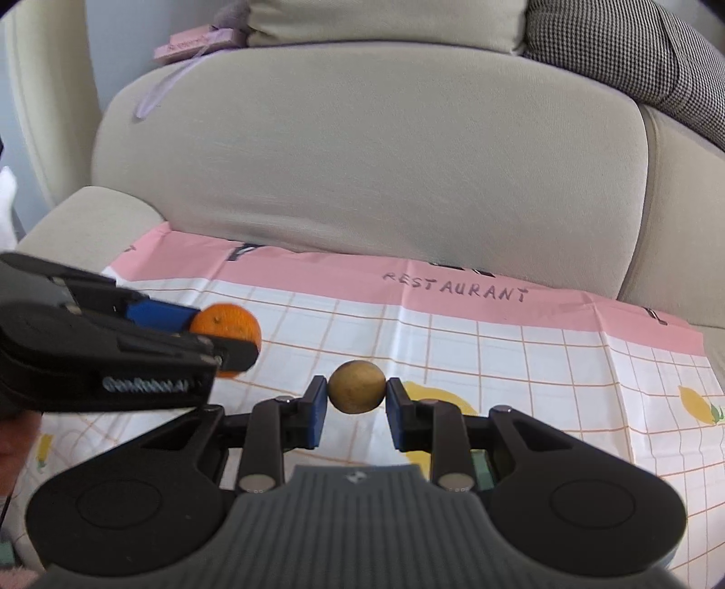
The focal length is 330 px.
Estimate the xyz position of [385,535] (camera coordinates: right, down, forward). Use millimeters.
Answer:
(4, 33, 41)

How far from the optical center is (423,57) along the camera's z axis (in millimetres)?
340

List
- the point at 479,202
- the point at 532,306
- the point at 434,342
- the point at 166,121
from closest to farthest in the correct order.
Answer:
the point at 434,342 < the point at 532,306 < the point at 479,202 < the point at 166,121

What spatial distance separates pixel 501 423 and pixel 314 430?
5.7cm

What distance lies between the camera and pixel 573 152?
1.088 feet

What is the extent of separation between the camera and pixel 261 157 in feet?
1.38

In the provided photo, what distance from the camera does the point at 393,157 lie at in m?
0.39

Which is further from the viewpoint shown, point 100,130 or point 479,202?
point 100,130

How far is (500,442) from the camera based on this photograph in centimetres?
7.4

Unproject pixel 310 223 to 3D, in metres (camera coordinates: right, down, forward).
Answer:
(-0.063, -0.109, 0.444)

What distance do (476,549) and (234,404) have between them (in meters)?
0.26

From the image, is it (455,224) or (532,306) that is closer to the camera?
(532,306)

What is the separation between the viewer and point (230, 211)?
0.46 meters

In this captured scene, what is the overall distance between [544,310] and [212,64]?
58.0cm

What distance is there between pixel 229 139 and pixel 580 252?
0.51 meters

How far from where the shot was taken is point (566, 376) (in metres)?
0.27

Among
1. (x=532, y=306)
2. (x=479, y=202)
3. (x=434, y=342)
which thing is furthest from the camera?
(x=479, y=202)

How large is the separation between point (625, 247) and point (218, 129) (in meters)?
0.60

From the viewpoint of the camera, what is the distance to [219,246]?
441 millimetres

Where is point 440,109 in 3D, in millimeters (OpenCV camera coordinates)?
(100, -236, 354)

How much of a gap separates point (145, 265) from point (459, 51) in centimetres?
53.9

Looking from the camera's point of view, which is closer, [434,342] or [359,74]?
[434,342]

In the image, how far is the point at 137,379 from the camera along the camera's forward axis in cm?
8.6
